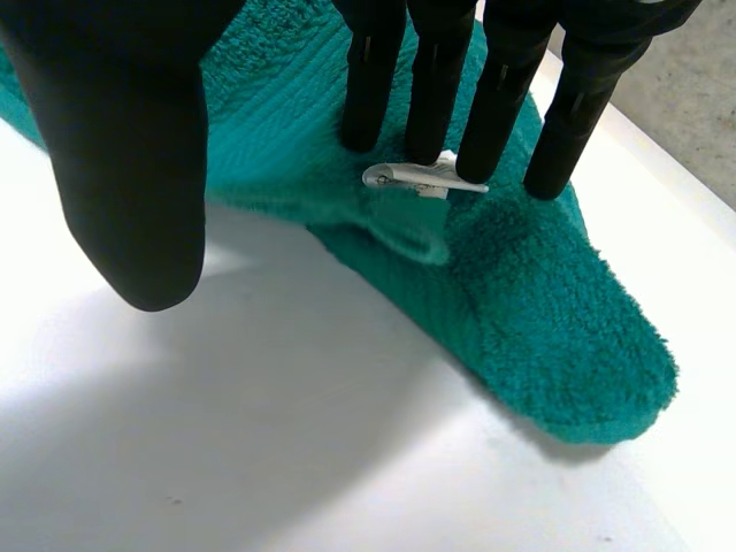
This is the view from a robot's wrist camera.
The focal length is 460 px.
What's the depth of the spot at pixel (212, 430) in this frame?
A) 8.2 cm
B) 12.3 cm
B
How far does the camera sit from the spot at pixel (489, 395)?
A) 15.7 cm
B) 135.0 cm
C) 32.1 cm
D) 65.9 cm
A
Tell me the distance from the camera to the spot at pixel (323, 303).
A) 15.3 cm
B) 3.9 cm
C) 7.8 cm
A
is the camera less than 40 cm away from the spot at pixel (468, 337)
A) Yes
B) No
A
camera to the spot at pixel (382, 370) distance pls
A) 14.8 cm
B) 10.3 cm
C) 7.3 cm
D) 21.1 cm
A
I want to know how far the spot at pixel (330, 462) is from the camera.
A) 2.7 cm
B) 1.2 cm
C) 12.9 cm
D) 5.9 cm
C
